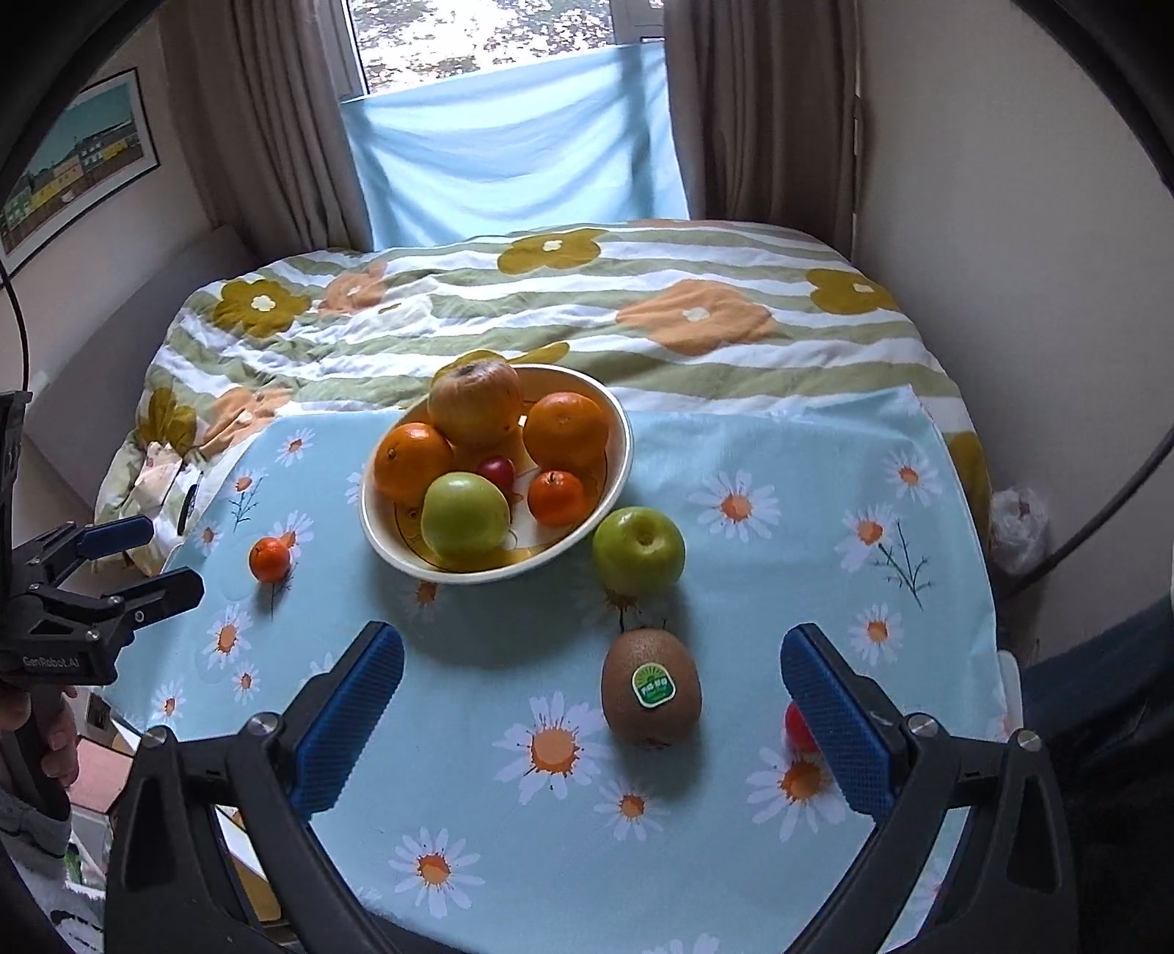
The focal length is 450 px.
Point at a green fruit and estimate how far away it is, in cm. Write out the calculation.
Location: (637, 548)
Opposite edges: (592, 551), (685, 551)
Apparent size = 685 − 592 = 93 px
Physical size ≈ 5.0 cm
Distance from the camera = focal length × physical size / apparent size = 450 × 5.0 / 93 = 24.2 cm
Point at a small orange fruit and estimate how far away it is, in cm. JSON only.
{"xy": [413, 455], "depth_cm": 28.5}
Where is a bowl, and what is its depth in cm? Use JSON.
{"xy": [393, 528], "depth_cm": 30.1}
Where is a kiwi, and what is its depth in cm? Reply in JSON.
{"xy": [650, 687], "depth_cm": 19.5}
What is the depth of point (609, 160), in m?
1.16
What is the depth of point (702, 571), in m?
0.27
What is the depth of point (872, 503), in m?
0.28
